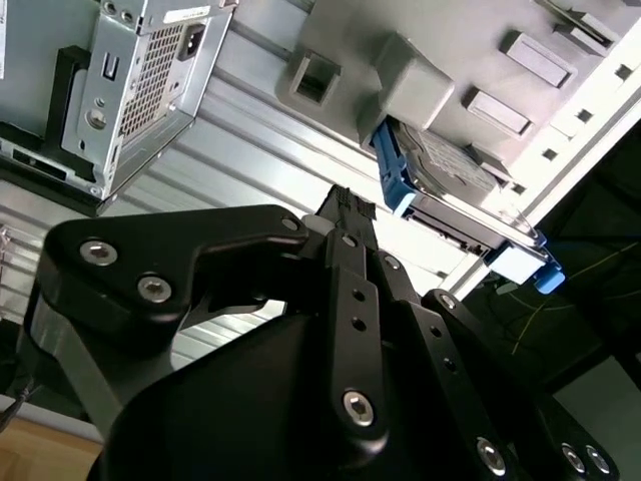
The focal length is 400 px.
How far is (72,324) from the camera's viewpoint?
7.0 cm

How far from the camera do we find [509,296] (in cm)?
148.5

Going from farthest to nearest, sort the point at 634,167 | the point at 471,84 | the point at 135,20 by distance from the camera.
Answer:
the point at 634,167 > the point at 471,84 > the point at 135,20

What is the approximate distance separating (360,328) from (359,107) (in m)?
0.286

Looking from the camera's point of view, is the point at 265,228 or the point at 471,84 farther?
the point at 471,84

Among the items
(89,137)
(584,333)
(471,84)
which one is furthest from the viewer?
(584,333)

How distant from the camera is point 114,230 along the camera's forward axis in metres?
0.079

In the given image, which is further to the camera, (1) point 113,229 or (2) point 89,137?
(2) point 89,137

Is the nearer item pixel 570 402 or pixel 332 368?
pixel 332 368

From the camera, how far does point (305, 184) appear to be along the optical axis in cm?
38.6

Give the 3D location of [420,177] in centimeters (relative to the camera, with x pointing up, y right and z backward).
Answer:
(3.5, 5.8, -22.7)

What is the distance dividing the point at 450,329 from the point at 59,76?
0.193 metres

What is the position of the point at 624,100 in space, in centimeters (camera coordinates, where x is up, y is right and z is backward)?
(11.6, 25.7, -32.9)

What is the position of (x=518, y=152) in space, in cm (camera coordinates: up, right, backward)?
(7.6, 17.8, -35.1)

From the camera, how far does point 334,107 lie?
34.0 centimetres

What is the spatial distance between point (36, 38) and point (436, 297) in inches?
8.07

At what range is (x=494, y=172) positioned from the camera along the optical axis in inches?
12.64

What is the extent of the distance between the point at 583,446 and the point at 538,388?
0.050 ft

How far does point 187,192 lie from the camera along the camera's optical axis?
397 millimetres

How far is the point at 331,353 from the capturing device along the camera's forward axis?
0.072 m

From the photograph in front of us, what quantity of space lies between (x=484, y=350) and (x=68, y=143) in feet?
0.662

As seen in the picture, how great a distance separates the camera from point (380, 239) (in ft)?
1.368

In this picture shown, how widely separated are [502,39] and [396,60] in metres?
0.124
